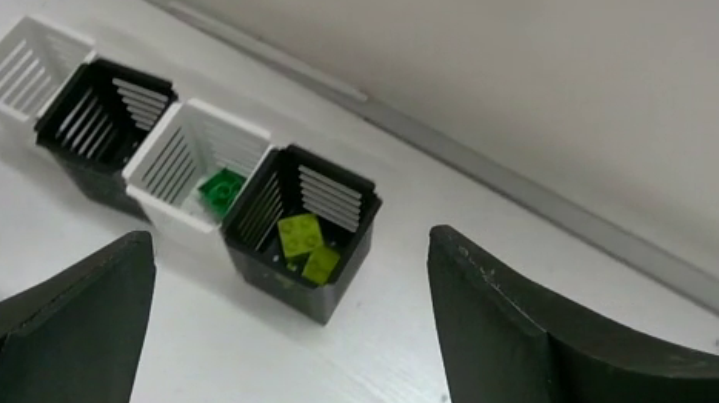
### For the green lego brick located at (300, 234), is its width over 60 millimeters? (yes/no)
no

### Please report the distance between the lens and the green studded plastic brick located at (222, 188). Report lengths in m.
approx. 0.509 meters

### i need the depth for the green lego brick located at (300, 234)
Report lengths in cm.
approx. 48.4 centimeters

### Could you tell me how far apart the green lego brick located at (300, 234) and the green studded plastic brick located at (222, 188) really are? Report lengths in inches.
approx. 3.1 inches

